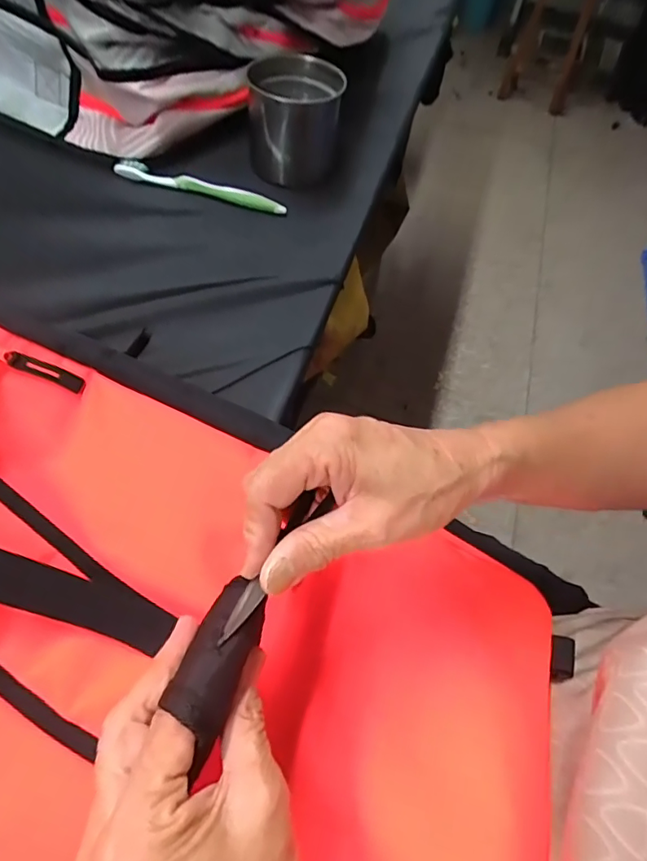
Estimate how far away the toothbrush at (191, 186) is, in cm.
54.1
